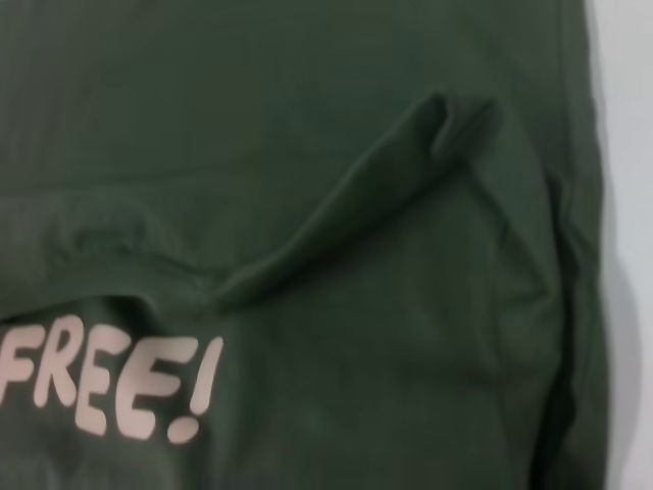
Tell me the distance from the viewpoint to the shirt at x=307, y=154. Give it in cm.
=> 31.6 cm or so.
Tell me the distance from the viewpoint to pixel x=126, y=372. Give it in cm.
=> 31.7 cm or so.
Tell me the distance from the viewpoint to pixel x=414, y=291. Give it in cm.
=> 26.1 cm or so.
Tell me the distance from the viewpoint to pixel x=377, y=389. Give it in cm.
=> 25.1 cm or so.
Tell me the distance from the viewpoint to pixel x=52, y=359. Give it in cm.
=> 34.5 cm or so.
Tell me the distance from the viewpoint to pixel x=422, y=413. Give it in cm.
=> 23.9 cm or so.
